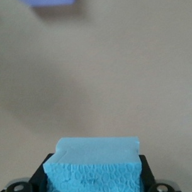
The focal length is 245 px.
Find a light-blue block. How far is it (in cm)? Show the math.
Location: (91, 184)
Edge pixels: (48, 185), (141, 185)
Size in the image = 141 - 48 = 93 px
Actual size ≈ 5.0 cm
Depth = focal length · actual size / size in the image = 245 · 5.0 / 93 = 13.2 cm
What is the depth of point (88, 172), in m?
0.13
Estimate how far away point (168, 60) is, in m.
0.31
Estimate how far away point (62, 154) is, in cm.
14.5
